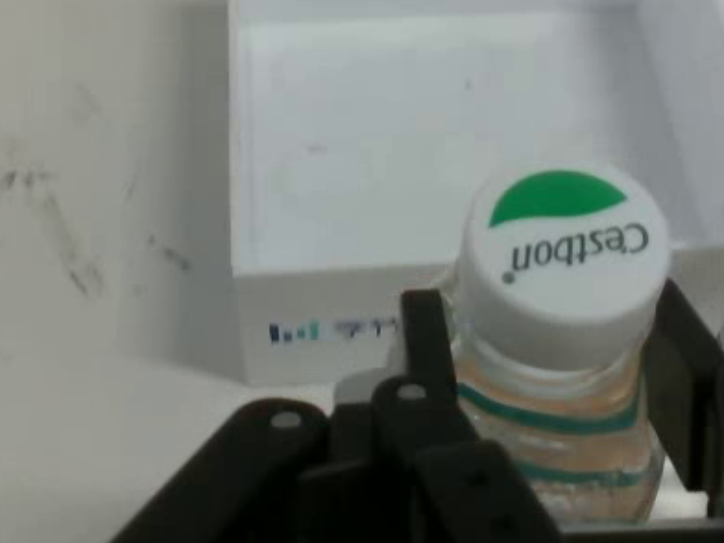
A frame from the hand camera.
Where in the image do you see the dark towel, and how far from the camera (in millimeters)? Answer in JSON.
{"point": null, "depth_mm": null}
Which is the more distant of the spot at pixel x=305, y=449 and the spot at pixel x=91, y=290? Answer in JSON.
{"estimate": "spot at pixel x=91, y=290"}
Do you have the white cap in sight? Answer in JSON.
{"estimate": true}
